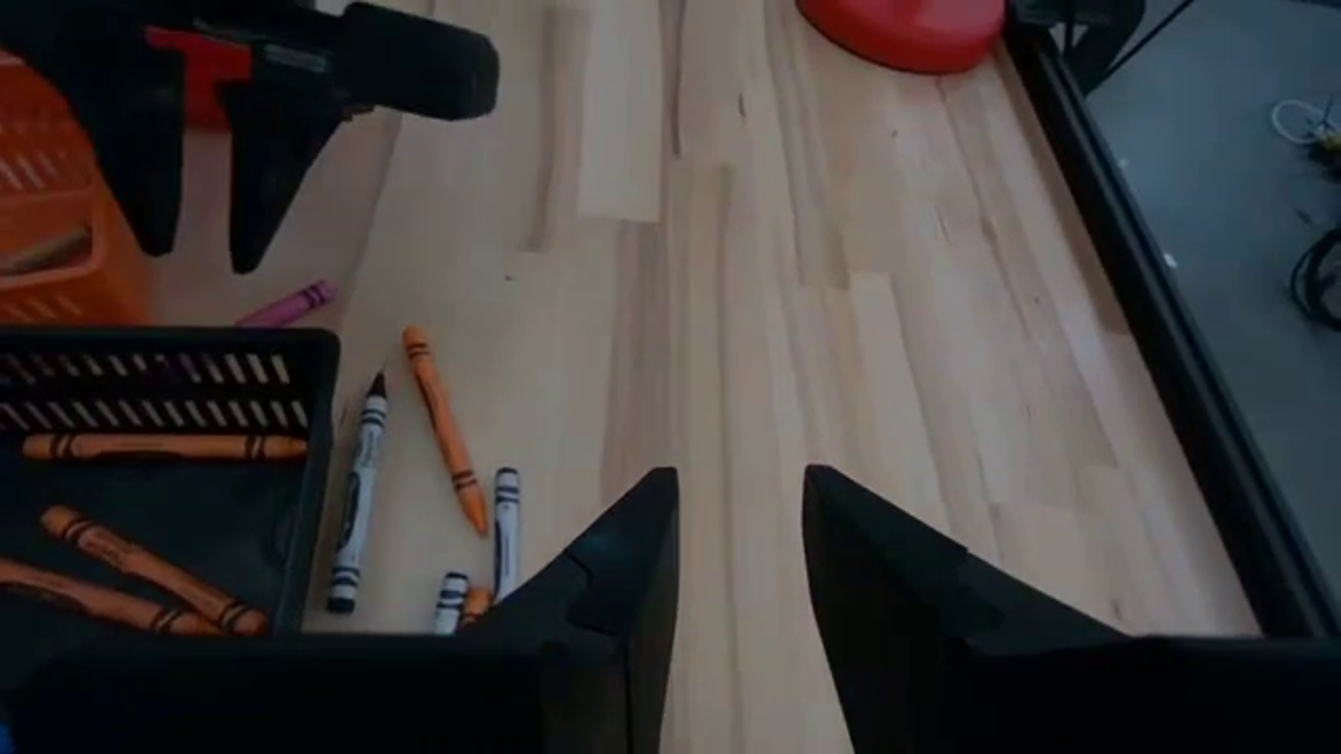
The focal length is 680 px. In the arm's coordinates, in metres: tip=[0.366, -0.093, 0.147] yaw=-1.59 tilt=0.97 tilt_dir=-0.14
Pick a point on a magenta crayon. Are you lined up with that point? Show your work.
Magenta crayon: at (315, 296)
Going straight down, the gripper lands at: (633, 678)
Error right in the picture ≈ -0.141 m
Error up in the picture ≈ 0.141 m
Picture right, in the arm's axes = (cos(yaw), sin(yaw)) = (cos(-1.59), sin(-1.59)) = (-0.019, -1.000)
Picture up, in the arm's axes = (-sin(yaw), cos(yaw)) = (1.000, -0.019)
Move = error right × picture right + error up × picture up = -0.141 × (-0.019, -1.000) + 0.141 × (1.000, -0.019) = (0.144, 0.138) m
Target = tip + move = (0.366, -0.093) + (0.144, 0.138) = (0.510, 0.045) m
Distance to move = √(0.144² + 0.138²) = 0.199 m
Lined up (within 0.02 m)? 0.199 ≥ 0.02, so no
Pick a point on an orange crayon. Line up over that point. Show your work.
Orange crayon: at (415, 338)
Going straight down, the gripper lands at: (633, 678)
Error right in the picture ≈ -0.096 m
Error up in the picture ≈ 0.124 m
Picture right, in the arm's axes = (cos(yaw), sin(yaw)) = (cos(-1.59), sin(-1.59)) = (-0.019, -1.000)
Picture up, in the arm's axes = (-sin(yaw), cos(yaw)) = (1.000, -0.019)
Move = error right × picture right + error up × picture up = -0.096 × (-0.019, -1.000) + 0.124 × (1.000, -0.019) = (0.126, 0.094) m
Target = tip + move = (0.366, -0.093) + (0.126, 0.094) = (0.492, 0.001) m
Distance to move = √(0.126² + 0.094²) = 0.157 m
Lined up to begin with (within 0.02 m)? 0.157 ≥ 0.02, so no
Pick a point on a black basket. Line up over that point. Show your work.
Black basket: at (225, 516)
Going straight down, the gripper lands at: (633, 678)
Error right in the picture ≈ -0.145 m
Error up in the picture ≈ 0.046 m
Picture right, in the arm's axes = (cos(yaw), sin(yaw)) = (cos(-1.59), sin(-1.59)) = (-0.019, -1.000)
Picture up, in the arm's axes = (-sin(yaw), cos(yaw)) = (1.000, -0.019)
Move = error right × picture right + error up × picture up = -0.145 × (-0.019, -1.000) + 0.046 × (1.000, -0.019) = (0.049, 0.144) m
Target = tip + move = (0.366, -0.093) + (0.049, 0.144) = (0.415, 0.051) m
Distance to move = √(0.049² + 0.144²) = 0.152 m
Lined up to begin with (within 0.02 m)? 0.152 ≥ 0.02, so no
